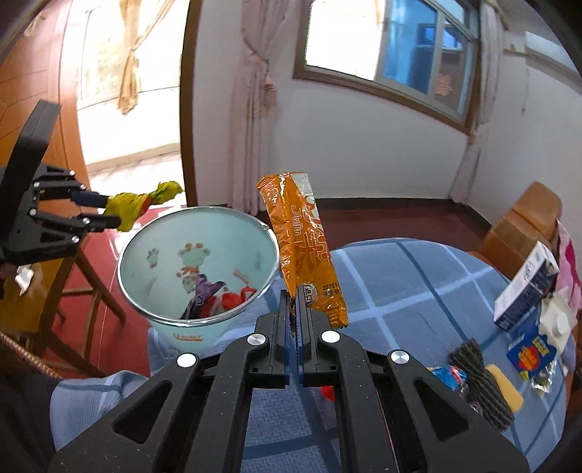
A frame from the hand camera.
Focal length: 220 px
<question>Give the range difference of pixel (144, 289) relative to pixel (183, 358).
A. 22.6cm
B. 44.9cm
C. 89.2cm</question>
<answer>A.</answer>
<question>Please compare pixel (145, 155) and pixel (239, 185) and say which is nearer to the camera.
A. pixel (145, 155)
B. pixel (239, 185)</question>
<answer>B.</answer>
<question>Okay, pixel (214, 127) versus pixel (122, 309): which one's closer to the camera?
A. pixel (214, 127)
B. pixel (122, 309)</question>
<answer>B.</answer>
